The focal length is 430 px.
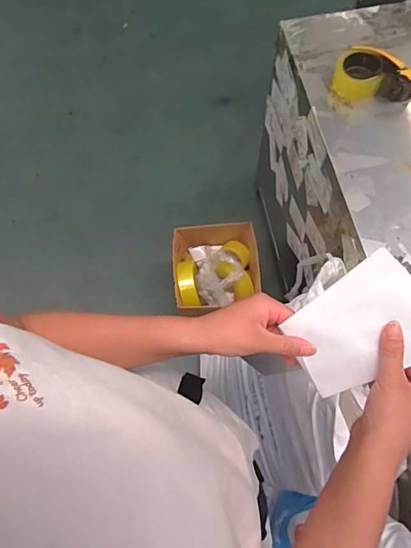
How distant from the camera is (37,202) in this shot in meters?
1.942

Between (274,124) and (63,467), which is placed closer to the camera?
(63,467)

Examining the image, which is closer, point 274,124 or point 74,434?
point 74,434

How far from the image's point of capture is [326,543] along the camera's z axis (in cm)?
39.1

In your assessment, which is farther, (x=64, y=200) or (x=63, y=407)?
(x=64, y=200)

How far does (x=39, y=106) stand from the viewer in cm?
222.7

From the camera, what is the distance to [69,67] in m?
2.308

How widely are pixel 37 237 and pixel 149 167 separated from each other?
2.014 feet

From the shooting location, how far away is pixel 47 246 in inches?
71.78

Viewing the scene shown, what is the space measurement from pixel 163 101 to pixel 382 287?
200.0 cm

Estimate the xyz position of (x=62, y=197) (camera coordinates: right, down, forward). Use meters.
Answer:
(-0.663, -0.356, 1.953)

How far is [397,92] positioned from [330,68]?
16.4 cm

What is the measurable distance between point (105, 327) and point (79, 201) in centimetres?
159.0

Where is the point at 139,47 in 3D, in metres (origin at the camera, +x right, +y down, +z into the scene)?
(-0.364, -1.247, 2.277)

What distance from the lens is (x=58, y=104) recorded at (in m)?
2.224

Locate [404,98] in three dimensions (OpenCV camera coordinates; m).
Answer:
(0.449, -0.398, 0.961)

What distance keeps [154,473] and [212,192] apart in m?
1.687

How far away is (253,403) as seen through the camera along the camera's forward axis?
1159 millimetres

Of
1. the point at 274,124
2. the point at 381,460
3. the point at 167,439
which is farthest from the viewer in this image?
the point at 274,124

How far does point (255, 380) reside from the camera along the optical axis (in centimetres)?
115.8

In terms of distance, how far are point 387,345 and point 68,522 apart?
308 millimetres

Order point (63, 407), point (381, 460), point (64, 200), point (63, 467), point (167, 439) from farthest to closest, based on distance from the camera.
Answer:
point (64, 200) > point (381, 460) > point (167, 439) > point (63, 407) > point (63, 467)

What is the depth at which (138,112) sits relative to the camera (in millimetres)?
2161
